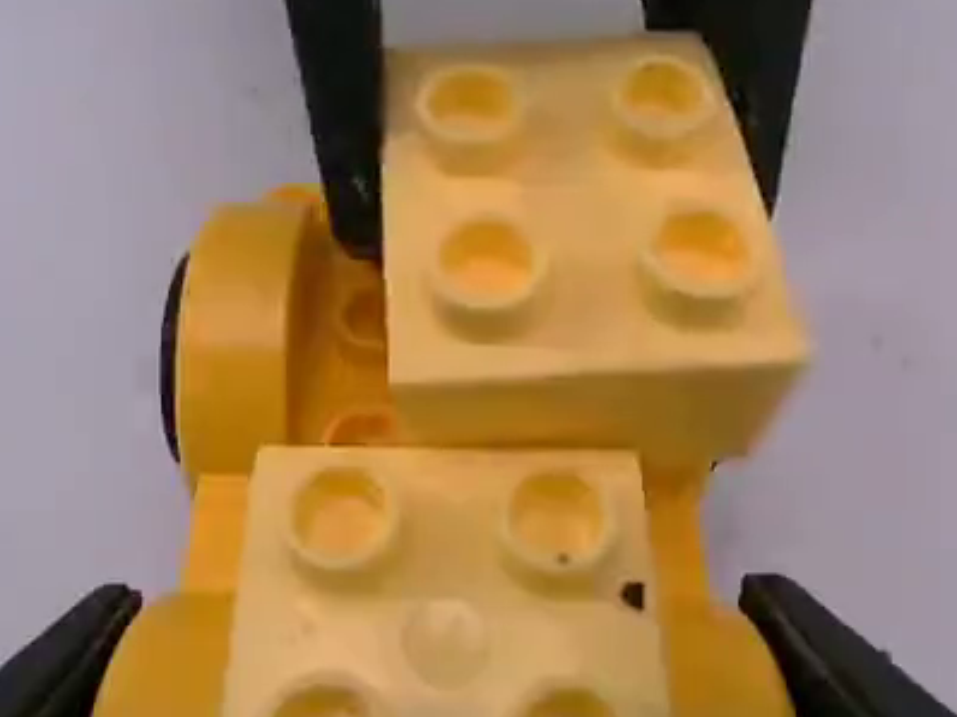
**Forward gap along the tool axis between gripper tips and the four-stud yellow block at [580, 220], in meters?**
0.006

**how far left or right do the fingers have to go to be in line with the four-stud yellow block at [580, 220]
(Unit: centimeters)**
right: 1.1

